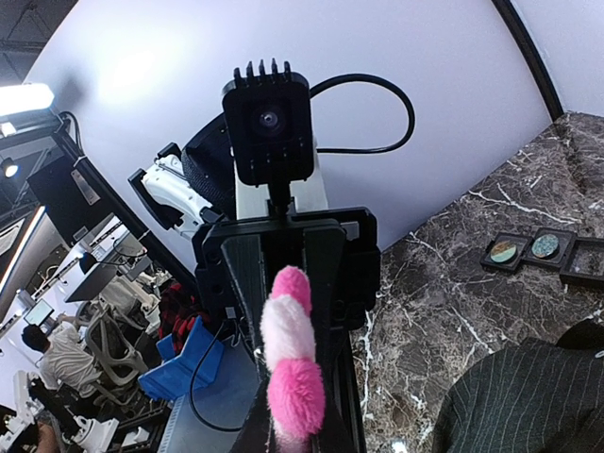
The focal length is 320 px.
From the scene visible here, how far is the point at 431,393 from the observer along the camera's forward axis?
0.278 ft

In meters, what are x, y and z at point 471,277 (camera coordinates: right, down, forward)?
(0.280, 0.080, 0.453)

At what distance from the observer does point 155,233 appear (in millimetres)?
759

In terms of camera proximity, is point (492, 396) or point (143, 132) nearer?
point (492, 396)

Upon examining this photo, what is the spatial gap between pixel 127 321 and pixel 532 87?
315.6 centimetres

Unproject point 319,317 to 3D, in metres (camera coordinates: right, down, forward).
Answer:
(0.010, 0.036, 0.123)

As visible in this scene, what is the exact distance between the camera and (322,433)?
62 millimetres

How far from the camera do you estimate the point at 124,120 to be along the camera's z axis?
2.089 feet

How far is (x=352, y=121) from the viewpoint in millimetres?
622

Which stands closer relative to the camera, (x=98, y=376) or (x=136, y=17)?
(x=136, y=17)

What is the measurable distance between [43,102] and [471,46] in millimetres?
933

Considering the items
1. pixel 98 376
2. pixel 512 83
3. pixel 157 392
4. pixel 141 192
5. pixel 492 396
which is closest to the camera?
pixel 157 392

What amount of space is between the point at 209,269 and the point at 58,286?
12.751 feet

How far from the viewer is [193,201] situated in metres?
0.388

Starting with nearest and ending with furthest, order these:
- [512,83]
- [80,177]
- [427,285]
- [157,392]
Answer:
1. [157,392]
2. [427,285]
3. [512,83]
4. [80,177]

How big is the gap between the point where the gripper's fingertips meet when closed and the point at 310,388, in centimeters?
3.3

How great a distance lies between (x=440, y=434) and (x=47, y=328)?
365.8cm

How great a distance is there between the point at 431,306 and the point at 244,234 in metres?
0.413

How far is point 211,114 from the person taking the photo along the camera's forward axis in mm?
630

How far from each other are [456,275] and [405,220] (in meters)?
0.233

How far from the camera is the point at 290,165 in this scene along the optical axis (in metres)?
0.146

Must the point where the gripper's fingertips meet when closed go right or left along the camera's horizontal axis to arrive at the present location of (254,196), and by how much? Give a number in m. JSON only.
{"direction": "left", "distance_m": 0.027}

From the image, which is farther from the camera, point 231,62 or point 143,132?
point 143,132

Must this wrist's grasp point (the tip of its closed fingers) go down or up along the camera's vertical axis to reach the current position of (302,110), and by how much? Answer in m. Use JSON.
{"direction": "up", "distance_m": 0.100}

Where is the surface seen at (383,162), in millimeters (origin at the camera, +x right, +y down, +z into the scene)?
(188, -134, 650)

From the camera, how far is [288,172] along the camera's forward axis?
5.83 inches

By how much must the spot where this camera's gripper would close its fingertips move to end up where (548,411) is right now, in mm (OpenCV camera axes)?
(170, 72, 50)
